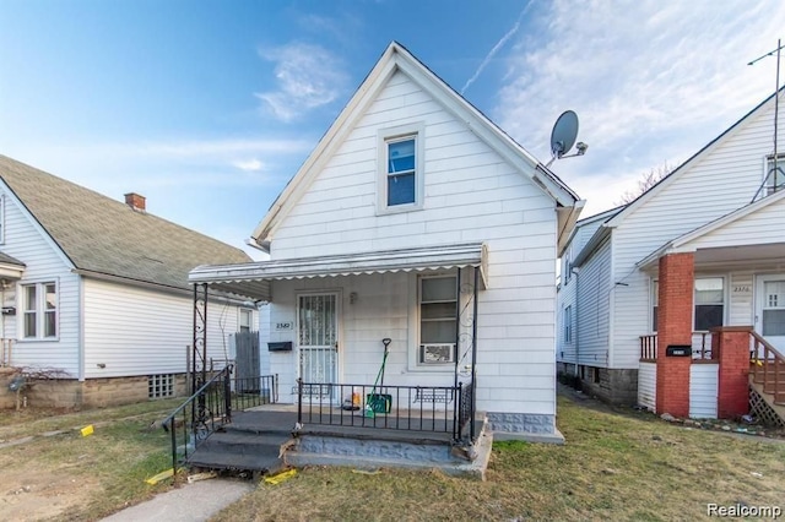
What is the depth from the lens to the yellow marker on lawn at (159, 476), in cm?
505.1
